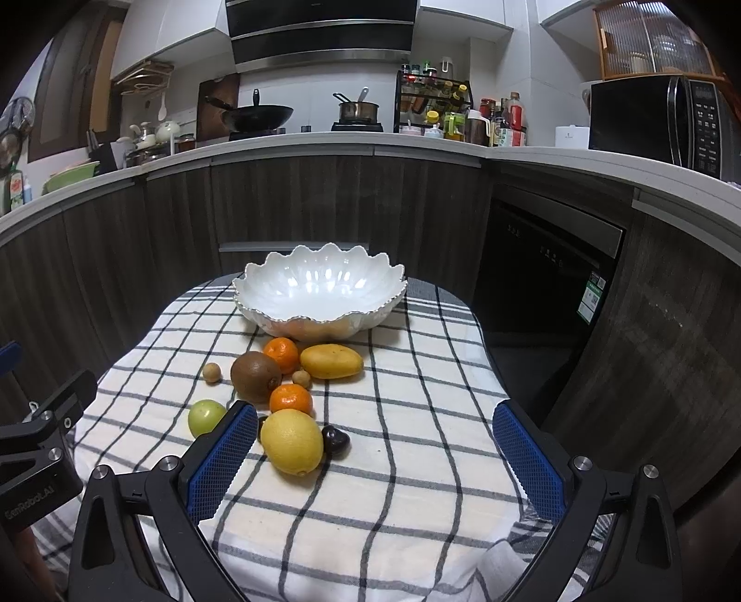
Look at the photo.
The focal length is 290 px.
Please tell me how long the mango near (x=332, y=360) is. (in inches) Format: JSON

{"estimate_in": 3}

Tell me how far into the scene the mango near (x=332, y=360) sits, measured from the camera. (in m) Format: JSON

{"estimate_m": 0.33}

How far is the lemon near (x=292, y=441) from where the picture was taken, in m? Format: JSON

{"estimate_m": 0.21}

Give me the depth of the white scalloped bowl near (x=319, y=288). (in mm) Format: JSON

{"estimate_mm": 539}

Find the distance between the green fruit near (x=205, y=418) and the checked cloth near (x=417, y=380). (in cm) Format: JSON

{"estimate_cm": 25}

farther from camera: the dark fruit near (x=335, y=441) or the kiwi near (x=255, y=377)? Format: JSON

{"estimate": "kiwi"}

